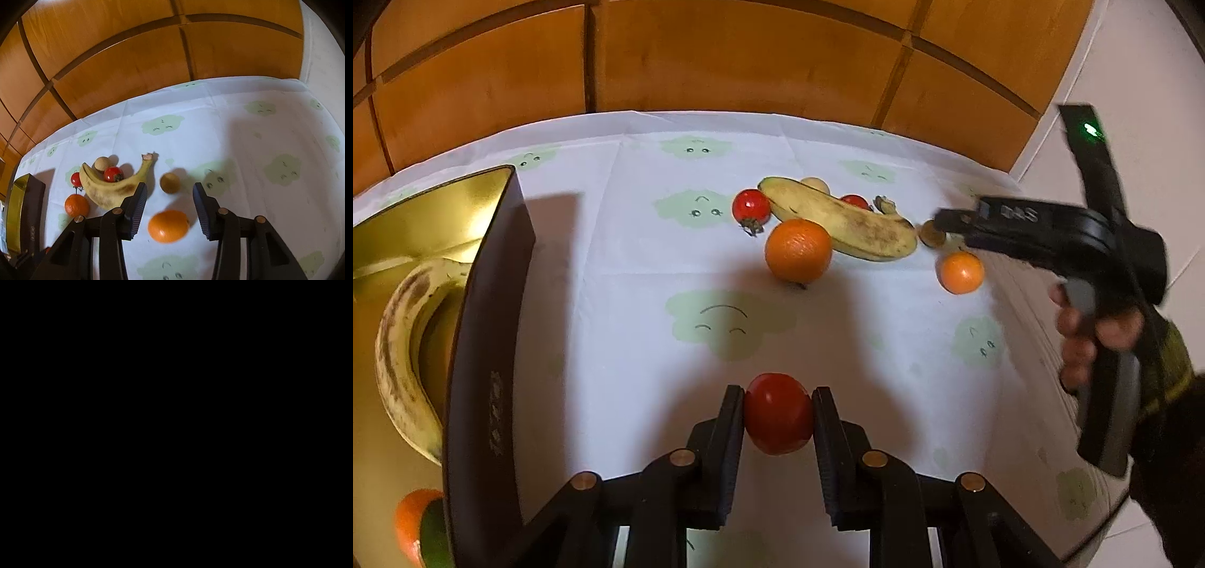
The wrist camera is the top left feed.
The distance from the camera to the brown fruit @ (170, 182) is 5.4in.
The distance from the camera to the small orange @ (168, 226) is 4.1in.
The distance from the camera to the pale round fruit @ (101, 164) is 7.0in.
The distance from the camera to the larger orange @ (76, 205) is 5.3in.
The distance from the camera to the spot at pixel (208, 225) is 2.7in.
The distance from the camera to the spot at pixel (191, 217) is 5.0in.
